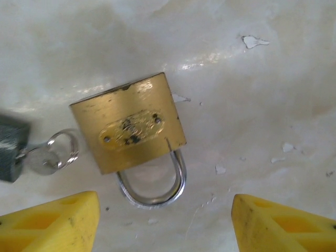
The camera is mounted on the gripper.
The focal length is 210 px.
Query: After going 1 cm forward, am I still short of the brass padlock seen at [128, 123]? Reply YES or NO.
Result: YES
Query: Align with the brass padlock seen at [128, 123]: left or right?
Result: Left
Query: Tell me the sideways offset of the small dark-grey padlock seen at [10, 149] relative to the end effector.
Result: Left: 7.4 cm
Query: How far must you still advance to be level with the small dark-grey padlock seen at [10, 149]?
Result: About 1.3 cm
